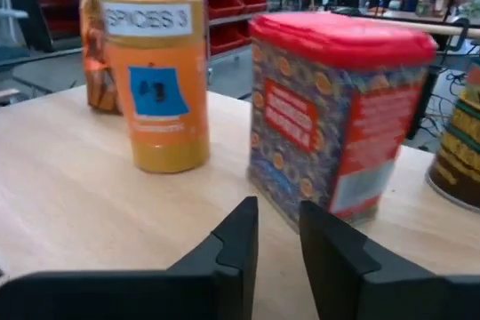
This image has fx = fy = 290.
Q1. Moving leftward in the image from the orange bottle at 156,44, is the gripper heading toward or away from the lid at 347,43? Format: JSON
A1. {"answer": "away from"}

Q2. If someone behind the camera can't find the orange bottle at 156,44, should I say check to the right or left of the lid? Format: JSON
A2. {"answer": "left"}

Q3. Does the right side of the frame lie nearer to the red-lidded tin at 341,65 than the left side does? Format: JSON
A3. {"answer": "yes"}

